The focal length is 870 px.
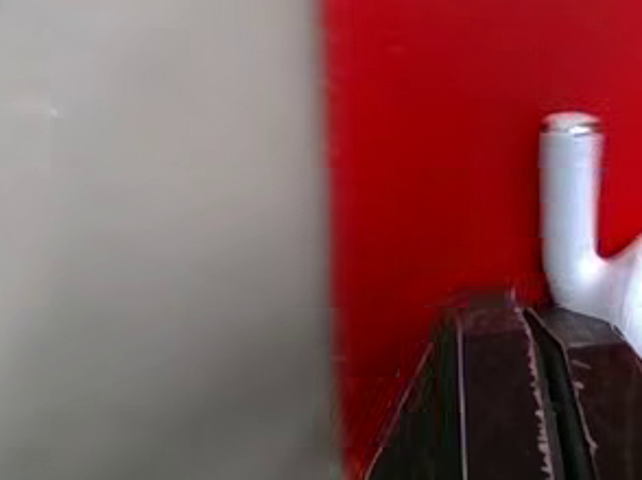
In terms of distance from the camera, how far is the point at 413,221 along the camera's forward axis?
0.11 m

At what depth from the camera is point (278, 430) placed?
0.11 meters

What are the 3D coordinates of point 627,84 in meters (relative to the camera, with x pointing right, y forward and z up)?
(0.038, 0.103, 0.019)

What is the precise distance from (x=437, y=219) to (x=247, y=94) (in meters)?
0.03

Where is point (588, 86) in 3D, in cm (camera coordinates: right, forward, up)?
(3.3, 10.2, 1.9)

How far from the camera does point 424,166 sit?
0.10m

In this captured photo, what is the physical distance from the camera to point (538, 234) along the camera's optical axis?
106mm

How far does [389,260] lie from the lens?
0.352 ft

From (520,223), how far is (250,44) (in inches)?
1.52

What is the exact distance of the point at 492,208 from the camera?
0.11 metres

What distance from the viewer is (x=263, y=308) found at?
105 mm

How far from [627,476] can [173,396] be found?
0.199 feet

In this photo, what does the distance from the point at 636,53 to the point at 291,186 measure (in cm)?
4.5

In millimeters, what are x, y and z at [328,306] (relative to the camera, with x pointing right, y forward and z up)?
(1, 108, -8)

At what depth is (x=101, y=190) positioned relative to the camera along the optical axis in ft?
0.33

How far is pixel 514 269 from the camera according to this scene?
10.6cm
